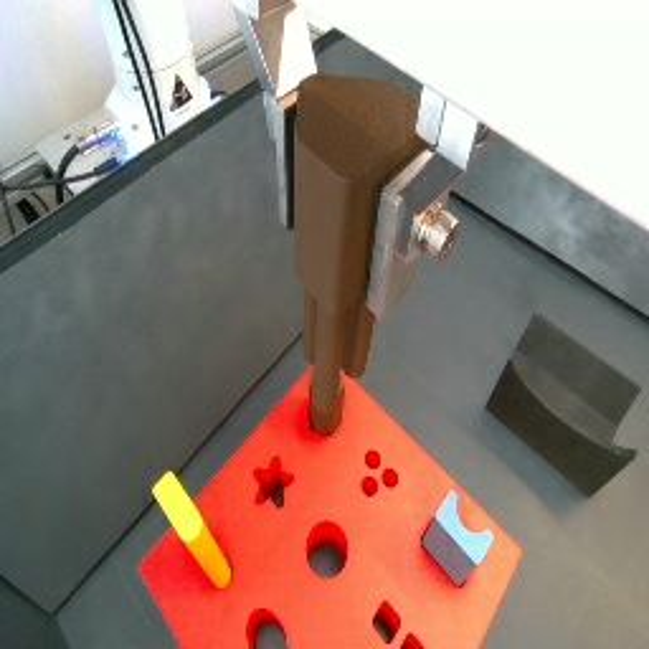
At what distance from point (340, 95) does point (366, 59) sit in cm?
47.3

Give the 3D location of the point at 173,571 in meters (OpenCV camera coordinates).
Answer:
(-0.119, 0.153, 0.328)

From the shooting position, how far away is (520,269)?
554 mm

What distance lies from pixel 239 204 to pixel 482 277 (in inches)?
13.24

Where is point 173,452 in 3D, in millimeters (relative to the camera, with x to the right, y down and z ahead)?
(-149, 98, 411)

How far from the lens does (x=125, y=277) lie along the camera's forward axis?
0.384 meters

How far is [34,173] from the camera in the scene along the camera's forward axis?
703 mm

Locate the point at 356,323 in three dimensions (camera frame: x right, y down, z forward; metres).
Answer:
(0.017, -0.001, 0.168)

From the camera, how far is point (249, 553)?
0.334 m

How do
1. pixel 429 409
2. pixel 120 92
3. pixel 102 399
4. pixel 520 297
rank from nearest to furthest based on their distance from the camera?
pixel 102 399 < pixel 429 409 < pixel 520 297 < pixel 120 92

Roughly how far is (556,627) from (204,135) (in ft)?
1.624

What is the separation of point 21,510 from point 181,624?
16.0 centimetres

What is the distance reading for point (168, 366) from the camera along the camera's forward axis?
407mm

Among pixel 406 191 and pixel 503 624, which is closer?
pixel 406 191

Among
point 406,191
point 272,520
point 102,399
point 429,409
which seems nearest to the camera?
point 406,191

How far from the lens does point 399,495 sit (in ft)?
1.169

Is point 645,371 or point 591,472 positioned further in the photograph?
point 645,371

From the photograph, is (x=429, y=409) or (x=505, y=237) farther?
(x=505, y=237)

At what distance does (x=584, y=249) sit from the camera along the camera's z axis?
53.4 centimetres

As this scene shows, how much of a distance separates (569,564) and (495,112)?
0.414 m

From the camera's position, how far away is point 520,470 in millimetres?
418

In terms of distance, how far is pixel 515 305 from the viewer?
52.3 cm

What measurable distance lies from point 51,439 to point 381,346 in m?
0.352
